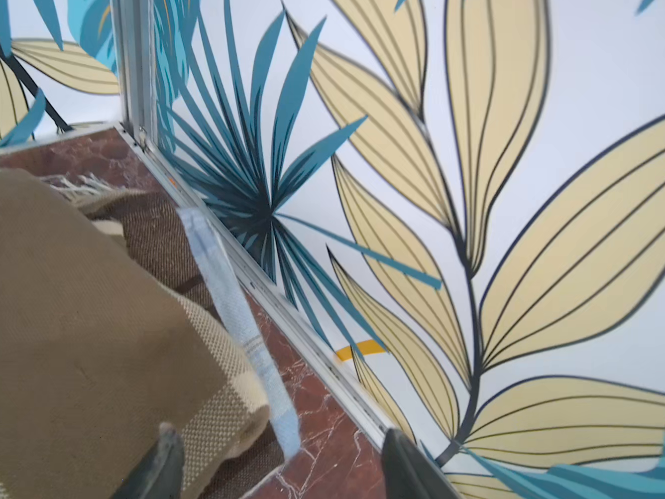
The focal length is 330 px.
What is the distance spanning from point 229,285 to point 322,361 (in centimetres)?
16.6

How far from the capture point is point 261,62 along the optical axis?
1.006 ft

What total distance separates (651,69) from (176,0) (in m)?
0.40

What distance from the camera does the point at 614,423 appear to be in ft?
0.83

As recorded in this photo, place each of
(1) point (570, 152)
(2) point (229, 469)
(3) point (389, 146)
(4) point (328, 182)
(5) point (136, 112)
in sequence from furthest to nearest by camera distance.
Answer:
(5) point (136, 112) → (4) point (328, 182) → (3) point (389, 146) → (2) point (229, 469) → (1) point (570, 152)

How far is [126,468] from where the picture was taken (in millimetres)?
160

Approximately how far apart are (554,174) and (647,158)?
1.39 inches

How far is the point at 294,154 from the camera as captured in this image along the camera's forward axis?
32.7cm

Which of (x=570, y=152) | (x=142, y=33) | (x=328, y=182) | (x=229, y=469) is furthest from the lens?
(x=142, y=33)

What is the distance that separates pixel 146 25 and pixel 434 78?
0.37m

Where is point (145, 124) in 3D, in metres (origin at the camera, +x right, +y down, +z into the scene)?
(-0.283, -0.176, 0.469)

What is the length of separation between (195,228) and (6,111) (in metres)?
0.28

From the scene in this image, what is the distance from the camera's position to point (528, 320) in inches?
10.14

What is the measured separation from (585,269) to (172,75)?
0.45m

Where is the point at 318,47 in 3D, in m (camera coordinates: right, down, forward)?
(-0.013, -0.147, 0.266)

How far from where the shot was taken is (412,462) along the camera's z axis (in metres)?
0.08

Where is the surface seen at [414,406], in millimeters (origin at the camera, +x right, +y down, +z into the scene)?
(84, 157, 377)

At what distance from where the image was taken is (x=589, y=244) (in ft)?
0.71

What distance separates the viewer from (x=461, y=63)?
215 millimetres

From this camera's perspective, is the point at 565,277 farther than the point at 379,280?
No

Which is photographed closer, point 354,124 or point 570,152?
point 570,152

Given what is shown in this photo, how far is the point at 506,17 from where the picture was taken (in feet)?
0.64

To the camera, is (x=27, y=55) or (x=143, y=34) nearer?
(x=27, y=55)
